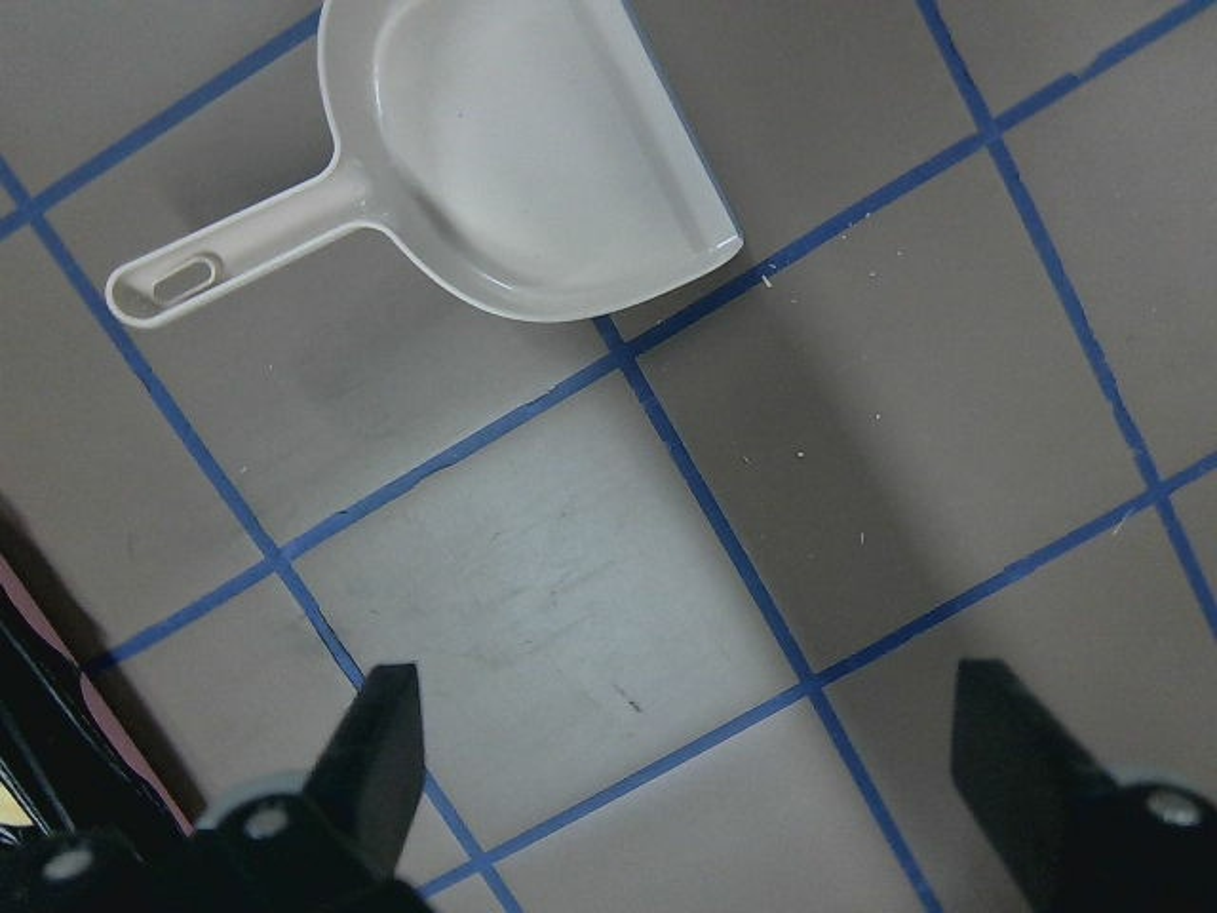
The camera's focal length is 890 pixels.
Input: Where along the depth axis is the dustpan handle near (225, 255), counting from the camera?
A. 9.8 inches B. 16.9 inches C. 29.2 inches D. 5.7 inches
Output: B
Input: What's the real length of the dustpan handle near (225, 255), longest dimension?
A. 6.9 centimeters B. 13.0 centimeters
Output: B
